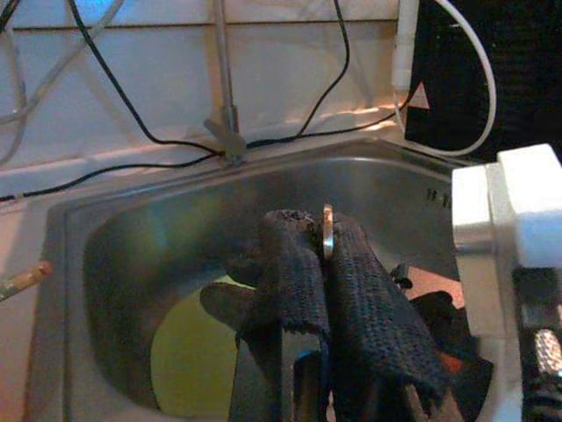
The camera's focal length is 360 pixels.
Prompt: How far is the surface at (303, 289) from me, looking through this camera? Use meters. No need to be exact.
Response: 0.06

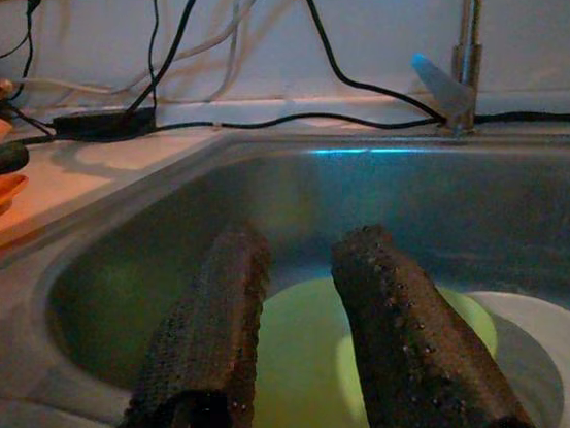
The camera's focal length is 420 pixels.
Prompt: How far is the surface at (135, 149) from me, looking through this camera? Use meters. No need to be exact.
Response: 0.49

